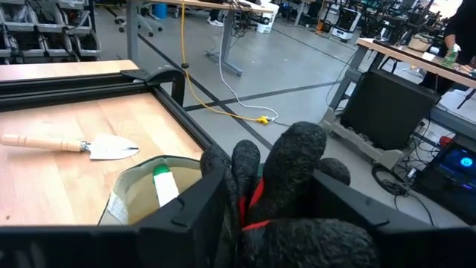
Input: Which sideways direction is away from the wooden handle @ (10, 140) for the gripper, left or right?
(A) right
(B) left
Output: (A) right
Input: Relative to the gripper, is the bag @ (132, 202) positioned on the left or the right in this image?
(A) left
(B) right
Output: (A) left
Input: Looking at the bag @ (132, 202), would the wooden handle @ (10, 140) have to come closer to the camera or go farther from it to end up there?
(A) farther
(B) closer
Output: (B) closer
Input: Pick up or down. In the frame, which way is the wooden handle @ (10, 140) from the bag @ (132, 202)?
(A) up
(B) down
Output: (A) up
